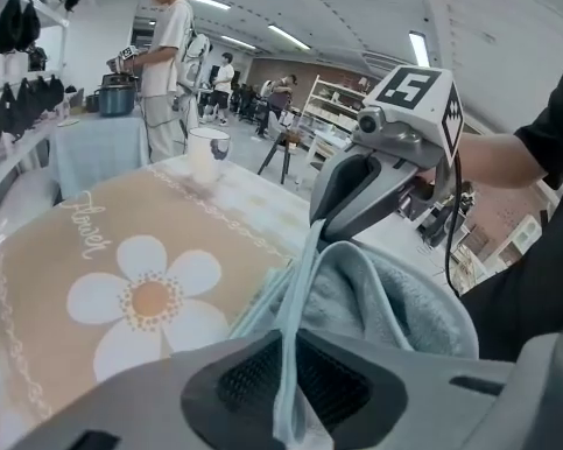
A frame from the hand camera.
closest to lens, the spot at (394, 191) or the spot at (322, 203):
spot at (394, 191)
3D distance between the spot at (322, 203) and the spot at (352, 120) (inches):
180.4
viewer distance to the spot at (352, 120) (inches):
145.3
